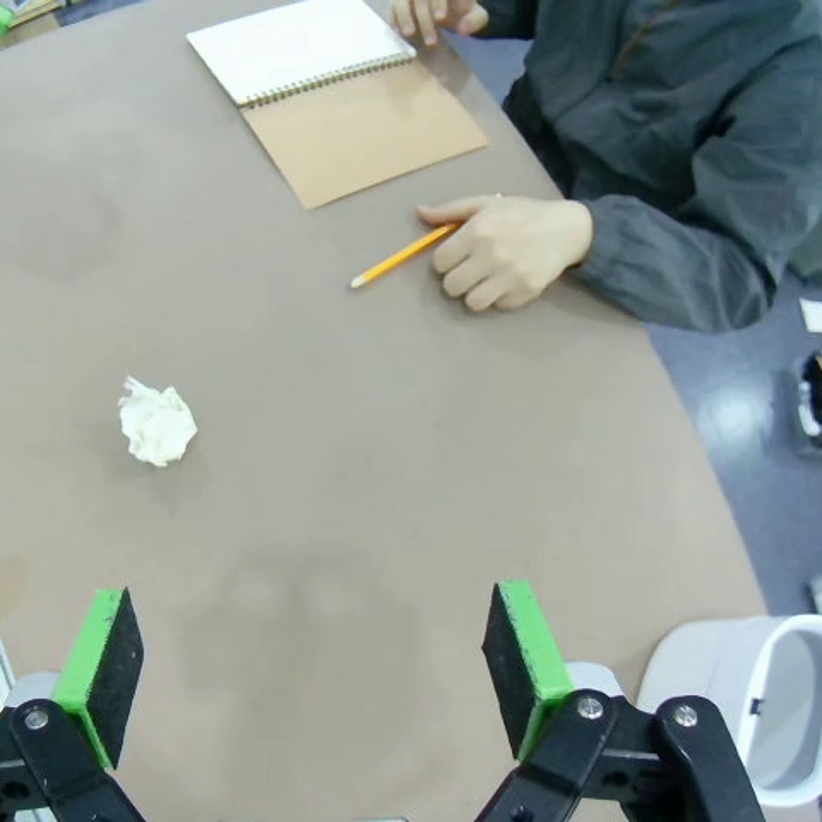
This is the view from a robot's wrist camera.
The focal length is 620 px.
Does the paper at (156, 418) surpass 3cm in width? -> yes
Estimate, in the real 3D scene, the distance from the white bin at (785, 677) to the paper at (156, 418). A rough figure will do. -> 53cm
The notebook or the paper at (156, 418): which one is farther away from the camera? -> the notebook
